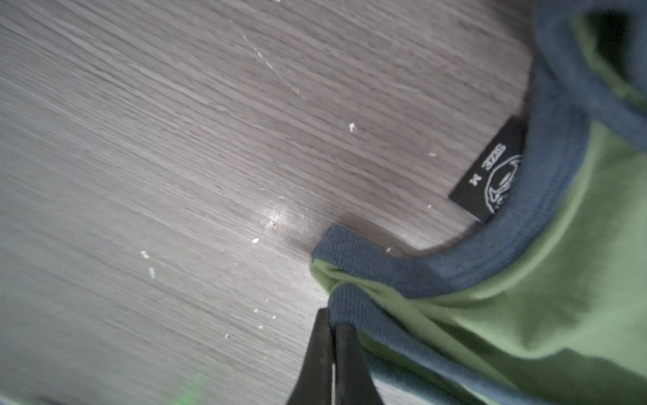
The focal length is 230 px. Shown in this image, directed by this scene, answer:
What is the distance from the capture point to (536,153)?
91 mm

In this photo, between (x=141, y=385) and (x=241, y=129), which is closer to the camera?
(x=241, y=129)

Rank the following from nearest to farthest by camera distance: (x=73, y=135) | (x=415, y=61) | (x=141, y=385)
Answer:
(x=415, y=61) → (x=73, y=135) → (x=141, y=385)

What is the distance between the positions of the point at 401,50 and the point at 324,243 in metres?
0.084

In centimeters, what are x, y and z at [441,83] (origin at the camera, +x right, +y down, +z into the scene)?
(4.6, -4.2, 9.1)

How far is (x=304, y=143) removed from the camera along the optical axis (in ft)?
0.338

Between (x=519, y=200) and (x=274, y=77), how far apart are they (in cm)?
11.5

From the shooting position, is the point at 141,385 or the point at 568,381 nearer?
the point at 568,381

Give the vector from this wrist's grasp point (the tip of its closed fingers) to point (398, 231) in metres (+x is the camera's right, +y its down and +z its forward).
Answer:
(0.035, -0.035, 0.015)

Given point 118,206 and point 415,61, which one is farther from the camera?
point 118,206

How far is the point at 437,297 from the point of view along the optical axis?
0.109 metres

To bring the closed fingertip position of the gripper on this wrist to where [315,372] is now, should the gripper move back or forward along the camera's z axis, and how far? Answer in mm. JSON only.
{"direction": "back", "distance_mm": 32}

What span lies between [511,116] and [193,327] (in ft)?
0.637

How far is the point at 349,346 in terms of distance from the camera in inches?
2.81

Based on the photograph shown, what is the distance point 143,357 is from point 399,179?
194 millimetres

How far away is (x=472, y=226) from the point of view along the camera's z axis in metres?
0.104

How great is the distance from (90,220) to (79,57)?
0.255ft

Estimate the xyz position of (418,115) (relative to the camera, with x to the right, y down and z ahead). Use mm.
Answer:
(38, -32, 95)

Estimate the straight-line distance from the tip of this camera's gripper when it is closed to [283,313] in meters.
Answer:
0.043

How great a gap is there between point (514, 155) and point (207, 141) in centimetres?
13.6

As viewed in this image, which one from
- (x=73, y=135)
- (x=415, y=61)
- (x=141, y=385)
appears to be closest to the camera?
(x=415, y=61)

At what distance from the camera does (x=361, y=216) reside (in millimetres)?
109

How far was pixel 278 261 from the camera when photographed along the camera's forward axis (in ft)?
0.394

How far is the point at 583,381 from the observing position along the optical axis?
109 millimetres

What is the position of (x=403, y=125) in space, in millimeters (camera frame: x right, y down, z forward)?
(33, -29, 96)

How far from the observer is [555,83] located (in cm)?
8.5

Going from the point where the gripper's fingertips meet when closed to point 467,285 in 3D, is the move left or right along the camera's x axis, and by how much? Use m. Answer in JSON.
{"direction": "right", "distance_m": 0.067}
